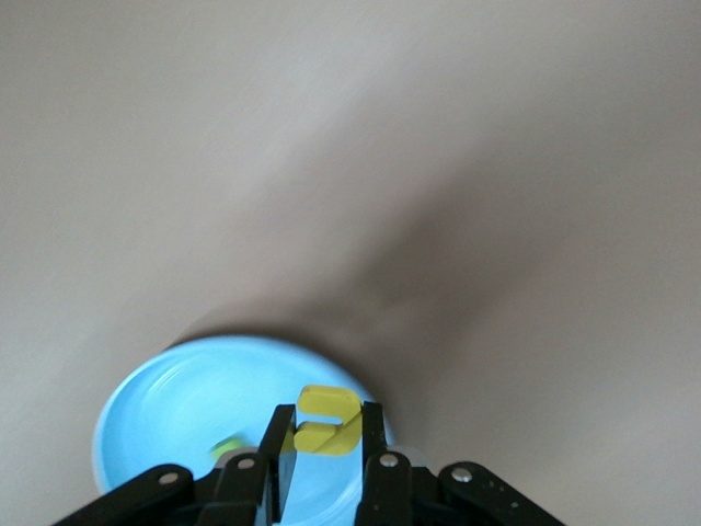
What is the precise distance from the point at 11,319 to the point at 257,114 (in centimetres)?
21.4

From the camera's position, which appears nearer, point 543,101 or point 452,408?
point 543,101

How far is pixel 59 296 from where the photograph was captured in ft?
0.895

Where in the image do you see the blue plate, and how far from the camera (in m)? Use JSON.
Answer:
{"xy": [165, 407], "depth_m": 0.290}

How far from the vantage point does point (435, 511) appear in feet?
0.346

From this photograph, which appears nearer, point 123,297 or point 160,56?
point 160,56

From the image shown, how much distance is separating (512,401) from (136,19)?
325 millimetres

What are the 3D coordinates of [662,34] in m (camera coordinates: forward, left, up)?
(0.223, -0.163, 0.123)

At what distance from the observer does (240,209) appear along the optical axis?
0.254 metres

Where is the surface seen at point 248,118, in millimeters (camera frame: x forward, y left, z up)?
(239, 60, 84)

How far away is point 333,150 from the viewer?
0.243 meters

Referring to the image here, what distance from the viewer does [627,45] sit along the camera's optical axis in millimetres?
225

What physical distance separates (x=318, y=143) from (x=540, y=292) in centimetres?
16.5

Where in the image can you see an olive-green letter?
(227,447)

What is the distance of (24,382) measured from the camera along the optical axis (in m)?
0.293

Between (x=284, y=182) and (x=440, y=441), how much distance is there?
20.8cm

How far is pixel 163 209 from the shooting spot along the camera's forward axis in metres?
0.255

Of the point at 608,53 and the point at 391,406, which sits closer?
the point at 608,53

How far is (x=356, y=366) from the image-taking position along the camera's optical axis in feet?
0.932
